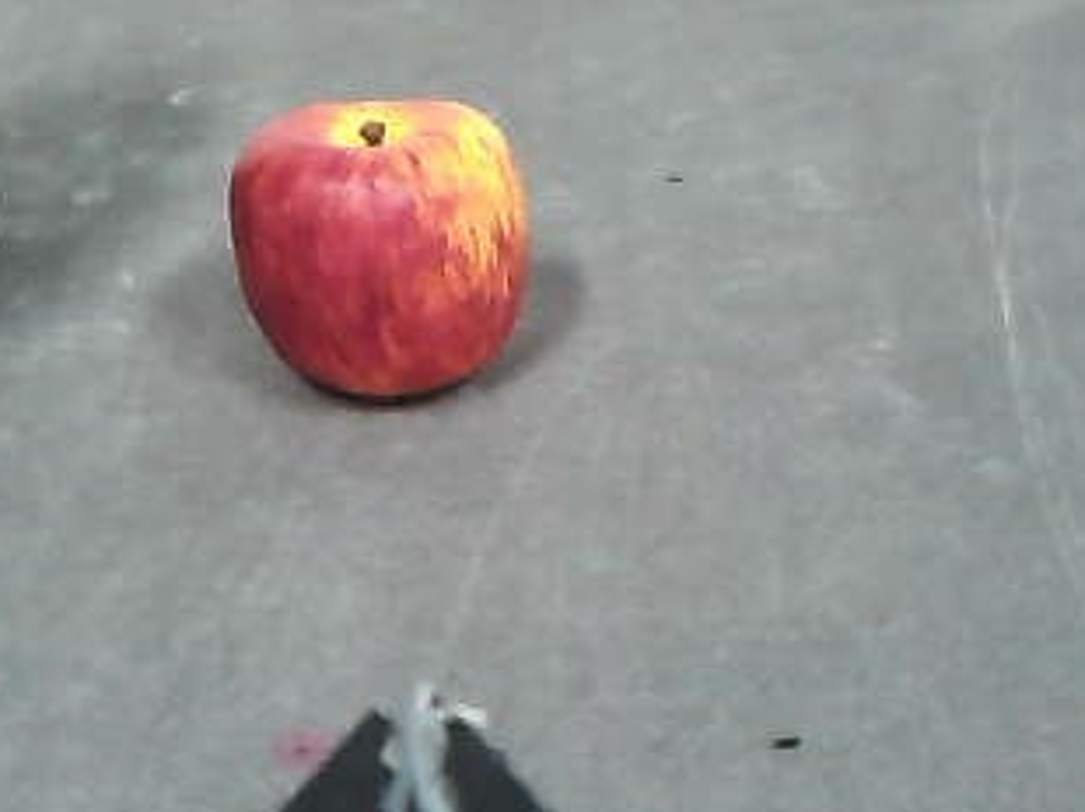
- In this image, is the apple at column 376, row 208 narrower than 1in? Answer yes or no.
- No
- I want to know how far the apple at column 376, row 208 is from the camera.
- It's 14.1in away.
